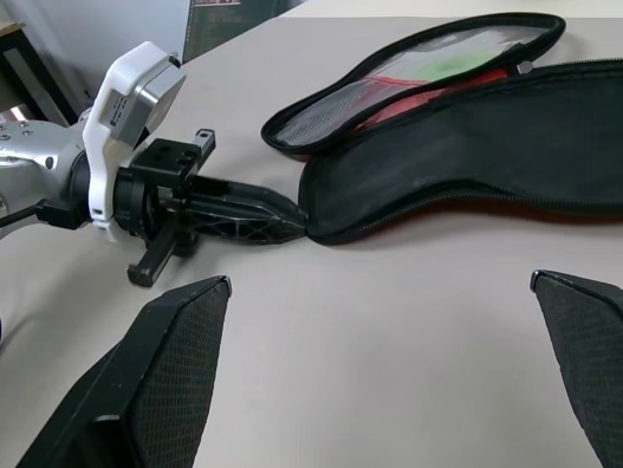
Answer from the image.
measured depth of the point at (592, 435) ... 3.1 inches
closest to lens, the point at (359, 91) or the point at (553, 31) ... The point at (553, 31)
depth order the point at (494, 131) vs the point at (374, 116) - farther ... The point at (374, 116)
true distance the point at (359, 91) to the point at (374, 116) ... 2.1 inches
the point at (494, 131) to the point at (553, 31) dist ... 4.4 inches
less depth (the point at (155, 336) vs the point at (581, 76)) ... The point at (155, 336)
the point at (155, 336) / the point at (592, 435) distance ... 3.0 inches
